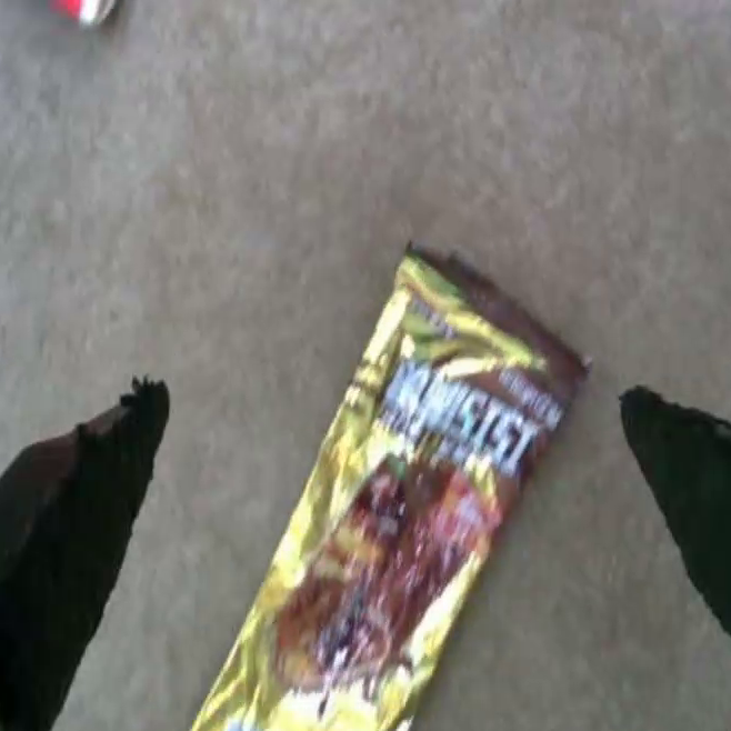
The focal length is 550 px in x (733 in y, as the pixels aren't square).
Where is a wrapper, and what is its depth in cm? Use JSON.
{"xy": [396, 522], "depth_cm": 21.7}
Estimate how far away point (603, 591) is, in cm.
20.1
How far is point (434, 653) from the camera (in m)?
0.210
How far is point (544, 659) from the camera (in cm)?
20.4
